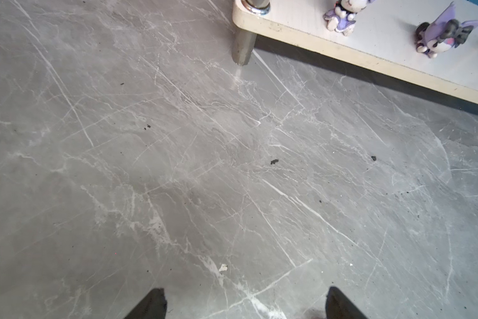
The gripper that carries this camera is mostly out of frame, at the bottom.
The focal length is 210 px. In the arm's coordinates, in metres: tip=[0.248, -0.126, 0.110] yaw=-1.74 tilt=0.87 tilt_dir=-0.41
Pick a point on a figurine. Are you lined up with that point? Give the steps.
Figurine: pixel (440, 35)
Spot straight below the gripper: (211, 284)
Error right in the image ≈ 0.229 m
Error up in the image ≈ 0.237 m
Image right, in the arm's axes = (cos(yaw), sin(yaw)) = (cos(-1.74), sin(-1.74)) = (-0.168, -0.986)
Image up, in the arm's axes = (-sin(yaw), cos(yaw)) = (0.986, -0.168)
Move = error right × image right + error up × image up = 0.229 × (-0.168, -0.986) + 0.237 × (0.986, -0.168) = (0.195, -0.266) m
Target = tip + move = (0.248, -0.126) + (0.195, -0.266) = (0.443, -0.392) m
Length of the move = √(0.195² + (-0.266)²) = 0.330 m
Lined up (within 0.02 m)? 0.330 ≥ 0.02, so no
